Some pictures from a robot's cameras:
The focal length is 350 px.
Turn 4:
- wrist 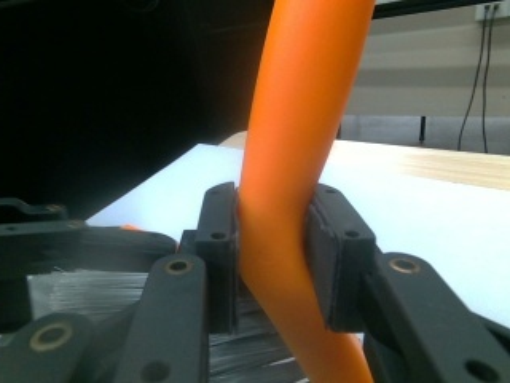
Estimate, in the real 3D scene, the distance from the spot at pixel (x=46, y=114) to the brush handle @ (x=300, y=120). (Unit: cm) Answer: Roughly 104.7 cm
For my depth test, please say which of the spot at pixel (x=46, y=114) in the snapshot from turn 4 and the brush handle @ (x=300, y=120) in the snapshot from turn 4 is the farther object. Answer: The spot at pixel (x=46, y=114) in the snapshot from turn 4
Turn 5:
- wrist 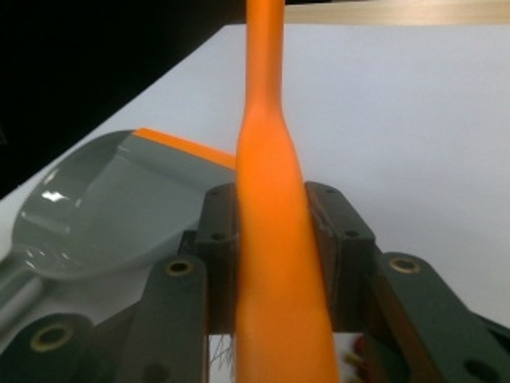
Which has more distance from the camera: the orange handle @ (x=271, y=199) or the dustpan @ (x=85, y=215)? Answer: The dustpan
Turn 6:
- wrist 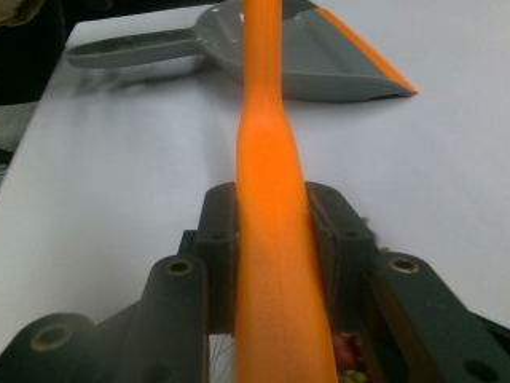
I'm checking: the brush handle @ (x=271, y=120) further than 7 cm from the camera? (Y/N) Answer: Y
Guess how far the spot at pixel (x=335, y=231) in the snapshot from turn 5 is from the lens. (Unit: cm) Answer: Roughly 7.8 cm
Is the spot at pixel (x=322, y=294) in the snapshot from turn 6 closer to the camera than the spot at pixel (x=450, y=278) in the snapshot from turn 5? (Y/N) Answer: Y
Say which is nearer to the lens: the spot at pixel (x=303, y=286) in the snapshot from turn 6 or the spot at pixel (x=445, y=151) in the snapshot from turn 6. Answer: The spot at pixel (x=303, y=286) in the snapshot from turn 6
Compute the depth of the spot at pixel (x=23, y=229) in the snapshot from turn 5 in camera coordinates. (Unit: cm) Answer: Roughly 23.5 cm
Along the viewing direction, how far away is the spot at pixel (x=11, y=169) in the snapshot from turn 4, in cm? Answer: Roughly 86.7 cm
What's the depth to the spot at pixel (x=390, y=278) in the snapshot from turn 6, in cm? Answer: Roughly 6.6 cm
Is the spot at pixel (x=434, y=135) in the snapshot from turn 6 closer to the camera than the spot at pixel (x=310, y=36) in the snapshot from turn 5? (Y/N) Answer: Y
